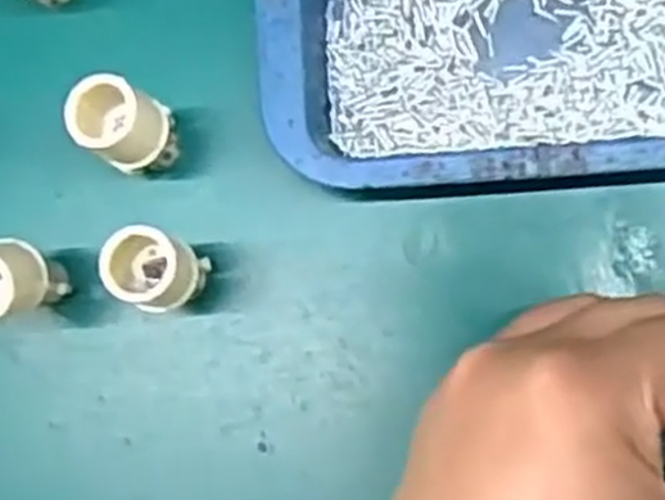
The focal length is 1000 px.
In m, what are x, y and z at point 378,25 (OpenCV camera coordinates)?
(0.013, -0.063, 0.282)

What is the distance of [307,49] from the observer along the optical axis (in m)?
0.273

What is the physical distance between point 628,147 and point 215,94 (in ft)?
0.396

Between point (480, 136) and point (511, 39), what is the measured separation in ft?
0.102

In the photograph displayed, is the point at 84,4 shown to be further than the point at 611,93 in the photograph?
Yes

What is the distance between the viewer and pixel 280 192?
29.1cm

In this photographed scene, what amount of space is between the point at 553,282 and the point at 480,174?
0.043 m

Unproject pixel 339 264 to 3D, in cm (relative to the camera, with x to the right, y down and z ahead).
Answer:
(0.2, 0.4, 28.2)

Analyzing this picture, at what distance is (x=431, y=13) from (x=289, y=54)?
0.147 ft

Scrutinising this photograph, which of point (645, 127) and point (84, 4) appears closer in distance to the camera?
point (645, 127)

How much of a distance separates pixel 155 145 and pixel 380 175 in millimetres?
59

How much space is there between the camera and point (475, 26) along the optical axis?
0.915ft

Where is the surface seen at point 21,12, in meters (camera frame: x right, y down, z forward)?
(-0.091, -0.069, 0.299)

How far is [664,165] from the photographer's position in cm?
25.1

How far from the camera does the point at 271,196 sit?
0.291 m

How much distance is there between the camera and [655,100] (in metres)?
0.269

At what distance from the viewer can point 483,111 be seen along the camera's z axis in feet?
0.892

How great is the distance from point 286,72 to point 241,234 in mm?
52

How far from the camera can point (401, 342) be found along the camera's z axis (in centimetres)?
27.7

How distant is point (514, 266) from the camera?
278mm

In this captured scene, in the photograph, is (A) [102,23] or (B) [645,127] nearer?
(B) [645,127]
